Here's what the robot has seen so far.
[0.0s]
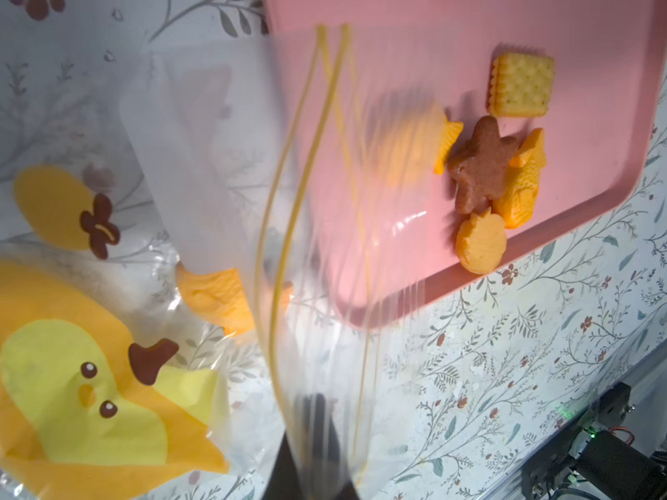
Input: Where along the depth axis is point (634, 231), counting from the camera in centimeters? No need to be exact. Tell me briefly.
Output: 32 cm, roughly.
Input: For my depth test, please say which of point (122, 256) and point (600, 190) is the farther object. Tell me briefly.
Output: point (600, 190)
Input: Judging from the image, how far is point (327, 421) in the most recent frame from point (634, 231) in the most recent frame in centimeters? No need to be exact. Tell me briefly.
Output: Approximately 40 cm.
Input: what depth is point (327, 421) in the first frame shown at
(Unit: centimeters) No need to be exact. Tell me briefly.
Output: Estimated at 8 cm.
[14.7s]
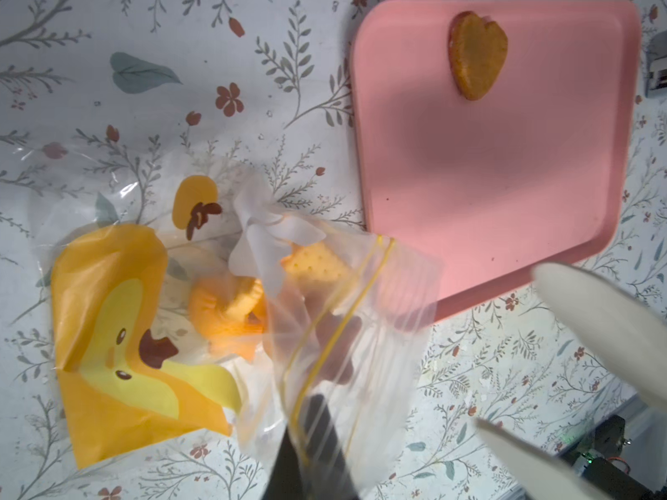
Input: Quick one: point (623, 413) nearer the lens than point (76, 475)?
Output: no
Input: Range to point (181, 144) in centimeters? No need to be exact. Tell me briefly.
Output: It's roughly 15 cm from the lens.
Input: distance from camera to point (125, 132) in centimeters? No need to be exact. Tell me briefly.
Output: 14 cm, roughly.
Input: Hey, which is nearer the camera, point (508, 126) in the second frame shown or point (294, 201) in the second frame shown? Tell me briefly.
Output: Closer: point (294, 201) in the second frame shown
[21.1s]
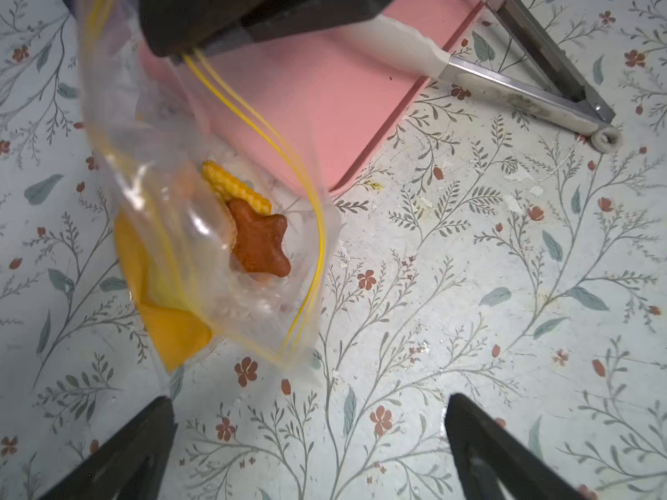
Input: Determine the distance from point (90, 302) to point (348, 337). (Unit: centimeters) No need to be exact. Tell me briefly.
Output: That's roughly 19 cm.
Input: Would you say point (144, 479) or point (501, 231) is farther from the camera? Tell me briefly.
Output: point (501, 231)
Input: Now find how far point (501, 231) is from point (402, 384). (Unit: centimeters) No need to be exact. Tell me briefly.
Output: Roughly 13 cm.
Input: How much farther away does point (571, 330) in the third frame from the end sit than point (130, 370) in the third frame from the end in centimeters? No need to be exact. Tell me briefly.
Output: Roughly 21 cm.
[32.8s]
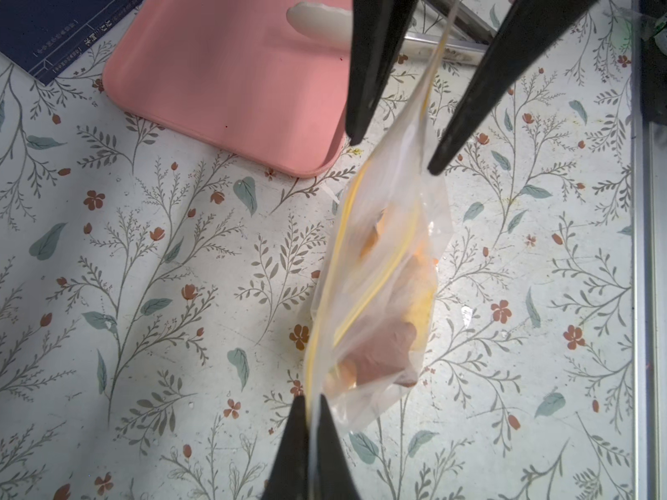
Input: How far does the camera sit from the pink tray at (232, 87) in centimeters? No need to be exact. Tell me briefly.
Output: It's roughly 25 cm from the lens.
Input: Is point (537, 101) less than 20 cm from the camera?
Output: no
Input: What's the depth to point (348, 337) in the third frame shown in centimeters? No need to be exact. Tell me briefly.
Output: Somewhere near 20 cm.
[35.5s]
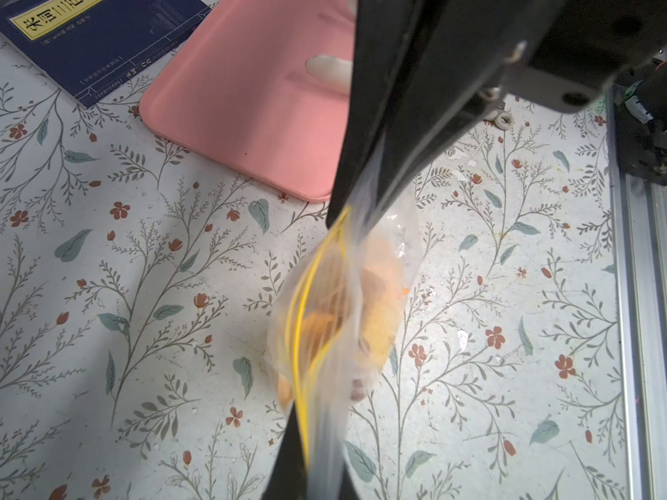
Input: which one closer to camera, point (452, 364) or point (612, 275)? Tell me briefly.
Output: Should be point (452, 364).
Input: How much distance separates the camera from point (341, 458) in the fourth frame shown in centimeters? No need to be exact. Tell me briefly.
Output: It's about 7 cm away.
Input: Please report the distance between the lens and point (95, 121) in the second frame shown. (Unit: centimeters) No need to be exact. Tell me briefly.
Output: I'd estimate 13 cm.
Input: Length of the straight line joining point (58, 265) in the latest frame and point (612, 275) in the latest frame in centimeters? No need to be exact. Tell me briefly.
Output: Somewhere around 51 cm.
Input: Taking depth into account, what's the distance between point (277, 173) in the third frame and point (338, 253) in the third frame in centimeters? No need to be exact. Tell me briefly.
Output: That's roughly 8 cm.
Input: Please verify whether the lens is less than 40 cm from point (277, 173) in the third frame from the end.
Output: yes
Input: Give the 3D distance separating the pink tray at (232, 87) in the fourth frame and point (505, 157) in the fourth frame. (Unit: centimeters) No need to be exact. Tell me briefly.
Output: My estimate is 27 cm.
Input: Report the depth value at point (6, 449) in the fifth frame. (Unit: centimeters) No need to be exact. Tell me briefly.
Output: It's 17 cm away.
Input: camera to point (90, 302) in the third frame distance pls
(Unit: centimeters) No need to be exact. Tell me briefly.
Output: I'd say 19 cm.
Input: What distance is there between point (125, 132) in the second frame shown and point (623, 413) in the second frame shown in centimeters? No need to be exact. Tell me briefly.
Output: Estimated: 70 cm.
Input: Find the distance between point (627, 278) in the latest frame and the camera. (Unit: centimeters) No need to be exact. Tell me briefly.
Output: About 30 cm.
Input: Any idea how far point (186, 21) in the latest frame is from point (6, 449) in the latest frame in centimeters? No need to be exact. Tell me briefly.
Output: The distance is about 41 cm.
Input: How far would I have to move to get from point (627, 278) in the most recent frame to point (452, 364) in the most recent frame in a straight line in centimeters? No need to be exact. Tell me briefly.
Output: It comes to 21 cm.
